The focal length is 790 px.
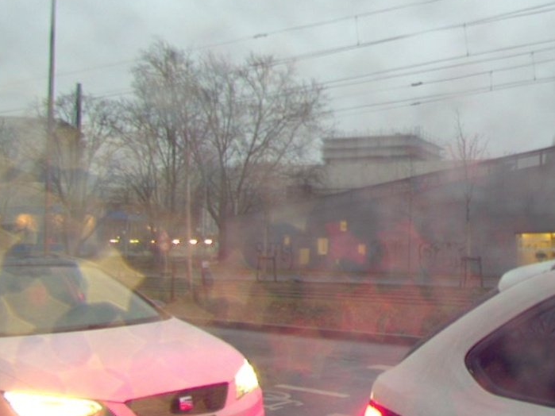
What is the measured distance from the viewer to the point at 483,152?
82.9ft

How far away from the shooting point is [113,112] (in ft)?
259

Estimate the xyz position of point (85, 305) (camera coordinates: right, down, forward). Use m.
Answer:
(-1.48, 0.75, 6.55)

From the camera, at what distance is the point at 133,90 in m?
67.9

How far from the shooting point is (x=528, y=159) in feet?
148

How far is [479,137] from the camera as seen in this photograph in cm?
2542

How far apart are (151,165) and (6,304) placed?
67.3 m

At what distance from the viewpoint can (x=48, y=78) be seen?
20725mm

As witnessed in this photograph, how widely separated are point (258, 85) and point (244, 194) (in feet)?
36.2

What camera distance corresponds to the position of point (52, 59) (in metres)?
20.7

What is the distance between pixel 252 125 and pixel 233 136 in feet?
7.37

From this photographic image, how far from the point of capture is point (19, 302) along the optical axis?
6.28 m

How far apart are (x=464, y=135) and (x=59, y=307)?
2056 cm

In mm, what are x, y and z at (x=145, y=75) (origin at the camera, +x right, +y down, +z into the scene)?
(-12542, -12597, 81291)

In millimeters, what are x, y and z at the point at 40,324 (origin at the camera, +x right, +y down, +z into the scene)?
(-1737, 856, 6270)

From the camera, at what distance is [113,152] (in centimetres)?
7868

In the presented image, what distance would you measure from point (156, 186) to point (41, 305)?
206 feet
